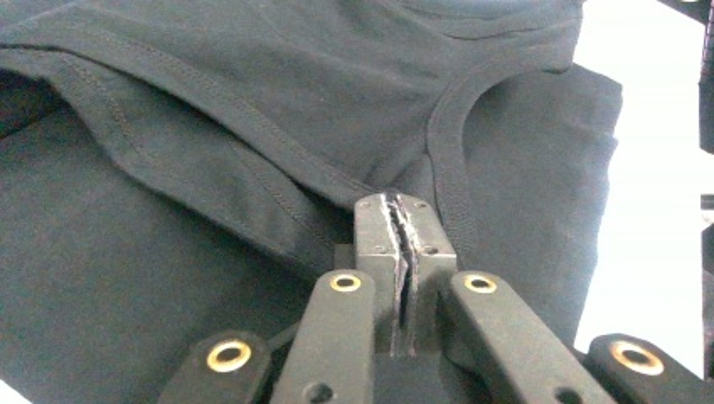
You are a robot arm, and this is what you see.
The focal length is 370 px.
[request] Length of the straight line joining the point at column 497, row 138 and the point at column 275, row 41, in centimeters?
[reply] approx. 14.6 centimeters
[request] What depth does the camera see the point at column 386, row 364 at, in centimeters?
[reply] approx. 14.1 centimeters
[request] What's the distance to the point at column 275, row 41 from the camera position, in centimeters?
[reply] approx. 19.5 centimeters
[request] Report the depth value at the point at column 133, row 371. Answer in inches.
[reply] approx. 5.0 inches
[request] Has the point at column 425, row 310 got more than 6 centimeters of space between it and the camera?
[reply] yes
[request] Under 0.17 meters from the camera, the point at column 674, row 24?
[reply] no
